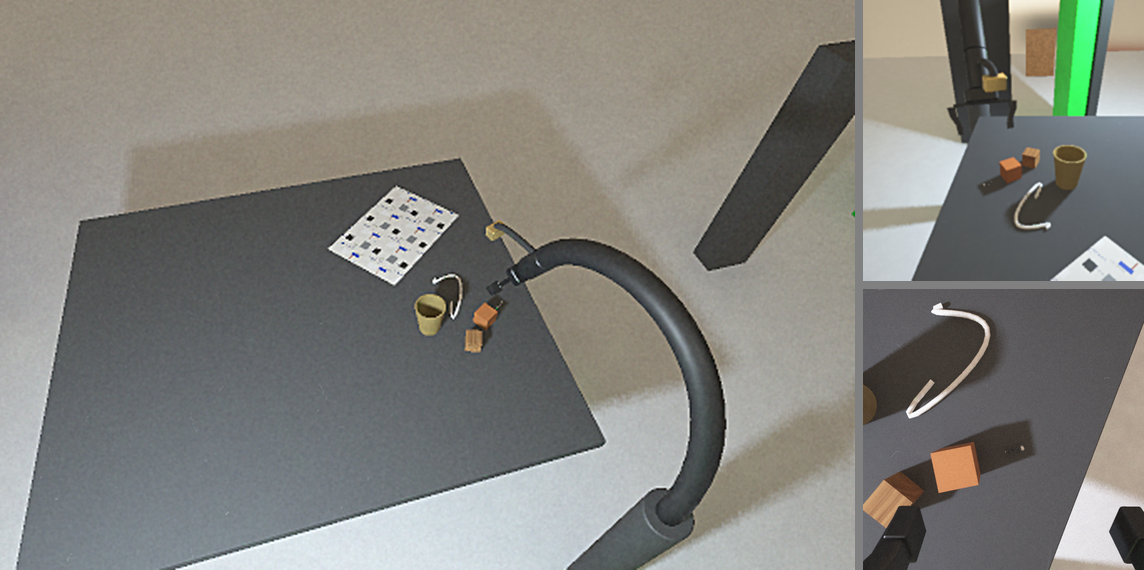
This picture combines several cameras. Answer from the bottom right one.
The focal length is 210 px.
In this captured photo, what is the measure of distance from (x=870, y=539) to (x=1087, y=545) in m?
0.90

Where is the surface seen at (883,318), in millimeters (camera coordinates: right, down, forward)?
(-127, -117, 216)

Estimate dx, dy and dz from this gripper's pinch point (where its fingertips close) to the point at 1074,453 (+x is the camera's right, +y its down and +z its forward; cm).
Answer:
(7.0, -1.8, 12.9)

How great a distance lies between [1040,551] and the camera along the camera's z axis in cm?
23.3

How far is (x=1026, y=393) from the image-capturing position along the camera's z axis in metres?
0.23

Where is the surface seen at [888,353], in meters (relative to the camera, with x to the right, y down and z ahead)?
(-0.121, -0.080, 0.218)

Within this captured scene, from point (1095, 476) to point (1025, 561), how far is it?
0.73 m

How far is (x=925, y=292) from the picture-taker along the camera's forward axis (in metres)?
0.22

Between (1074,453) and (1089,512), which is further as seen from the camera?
(1089,512)

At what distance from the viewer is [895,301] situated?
0.710ft

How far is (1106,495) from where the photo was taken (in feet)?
2.87

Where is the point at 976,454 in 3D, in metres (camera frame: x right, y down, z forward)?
(-0.029, 0.027, 0.226)

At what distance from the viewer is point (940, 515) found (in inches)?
8.89

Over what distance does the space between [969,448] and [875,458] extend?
112 millimetres

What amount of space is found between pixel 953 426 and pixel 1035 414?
8.9 cm

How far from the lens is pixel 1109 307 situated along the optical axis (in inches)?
9.04

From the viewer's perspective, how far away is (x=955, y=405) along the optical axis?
223 millimetres

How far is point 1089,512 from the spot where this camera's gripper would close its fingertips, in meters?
0.90

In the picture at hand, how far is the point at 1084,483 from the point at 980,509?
74.6 centimetres

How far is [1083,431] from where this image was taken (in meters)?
0.23

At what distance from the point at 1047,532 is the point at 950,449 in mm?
144
